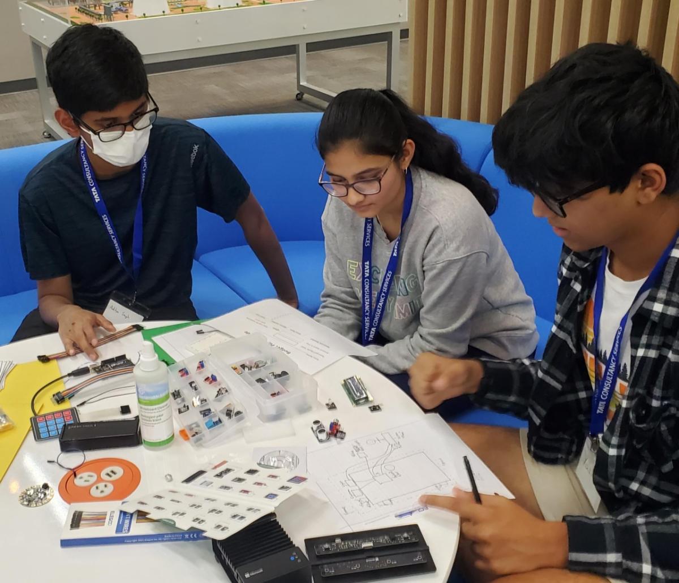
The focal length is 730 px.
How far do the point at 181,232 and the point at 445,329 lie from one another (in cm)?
90

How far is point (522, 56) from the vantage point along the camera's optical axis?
2916 mm

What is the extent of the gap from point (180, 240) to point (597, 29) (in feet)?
5.40

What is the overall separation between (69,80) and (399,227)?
0.93 m

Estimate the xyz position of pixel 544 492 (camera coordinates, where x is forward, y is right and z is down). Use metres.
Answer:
(1.47, 0.42, 0.41)

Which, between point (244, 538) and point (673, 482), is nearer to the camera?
point (244, 538)

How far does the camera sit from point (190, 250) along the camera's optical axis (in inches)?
91.0

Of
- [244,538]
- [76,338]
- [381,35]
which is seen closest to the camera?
[244,538]

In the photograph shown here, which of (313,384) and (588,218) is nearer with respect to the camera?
(588,218)

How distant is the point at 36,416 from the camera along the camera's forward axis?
1.37 meters

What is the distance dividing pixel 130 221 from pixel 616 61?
1469 mm

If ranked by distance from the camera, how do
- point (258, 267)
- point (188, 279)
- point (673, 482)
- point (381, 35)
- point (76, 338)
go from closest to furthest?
point (673, 482), point (76, 338), point (188, 279), point (258, 267), point (381, 35)

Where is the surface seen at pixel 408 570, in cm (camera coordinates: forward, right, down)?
(104, 10, 40)

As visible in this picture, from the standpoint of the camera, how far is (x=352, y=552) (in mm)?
1061

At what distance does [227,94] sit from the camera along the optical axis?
670 cm

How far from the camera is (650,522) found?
3.89ft

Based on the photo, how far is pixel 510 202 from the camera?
2611 mm

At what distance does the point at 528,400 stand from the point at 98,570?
3.01 feet

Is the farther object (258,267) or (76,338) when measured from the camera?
(258,267)

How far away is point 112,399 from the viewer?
4.78ft

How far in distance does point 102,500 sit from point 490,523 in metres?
0.63

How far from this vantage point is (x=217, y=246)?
10.6 feet

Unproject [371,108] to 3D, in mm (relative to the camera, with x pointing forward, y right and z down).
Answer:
(1789, 79, -452)
